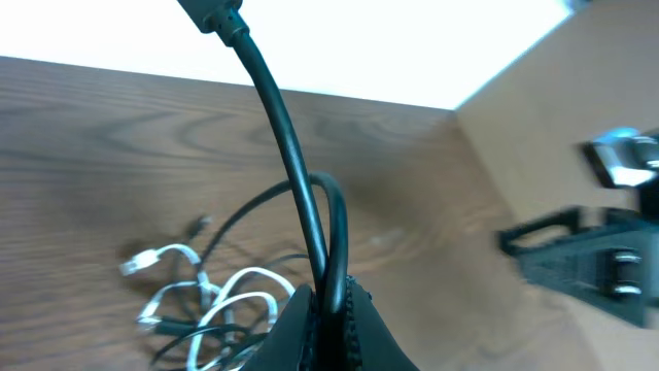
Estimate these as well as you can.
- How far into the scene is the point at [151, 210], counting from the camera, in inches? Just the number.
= 14.6
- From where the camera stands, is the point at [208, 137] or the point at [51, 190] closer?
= point at [51, 190]
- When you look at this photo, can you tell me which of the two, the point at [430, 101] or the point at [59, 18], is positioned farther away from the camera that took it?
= point at [430, 101]
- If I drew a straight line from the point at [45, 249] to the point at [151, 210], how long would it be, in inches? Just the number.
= 3.8
